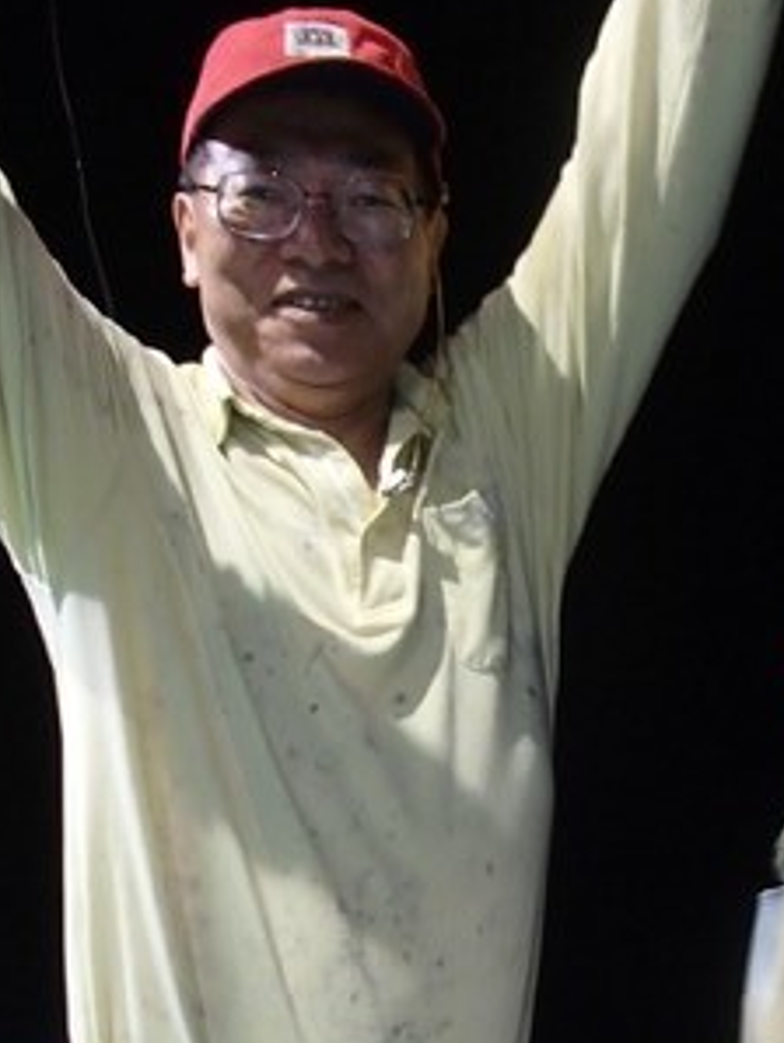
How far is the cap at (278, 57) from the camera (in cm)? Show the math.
Edge pixels: (182, 120), (440, 112)
True span ≈ 17.5 cm
Span in the image = sqrt((440 - 182)^2 + (120 - 112)^2) = 258 px
Focal length ≈ 1360 px
Distance = focal length * true span / span in the image = 1360 * 17.5 / 258 = 92.2 cm
